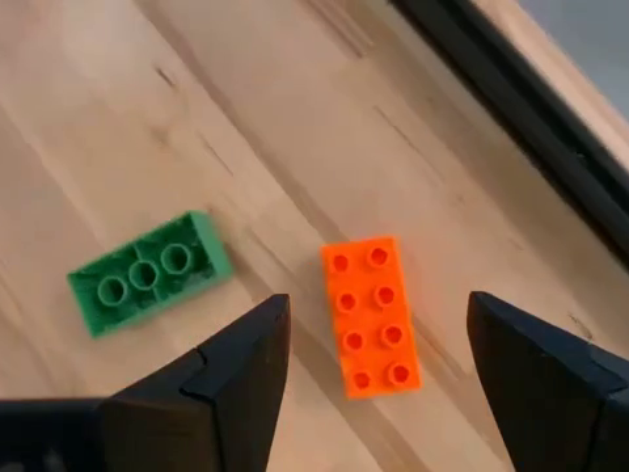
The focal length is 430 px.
Operator: Does pixel (440,248) sit beyond the 90 mm mark from the camera? Yes or no?
Robot: yes
Operator: How far apart, point to point, are pixel (440,248) and pixel (32,295)? Measure in millimetres. Number only.
Robot: 203
Operator: Give me the range from the camera to pixel (117,63). Measure in millimetres. Number only.
Robot: 222
Operator: How far into the scene is pixel (589,380), counting from the camera? Measure in millimetres. Number only.
Robot: 59
Operator: Please tell me the depth of pixel (123,175) as seen from the camera. Measure in millimetres. Number only.
Robot: 218
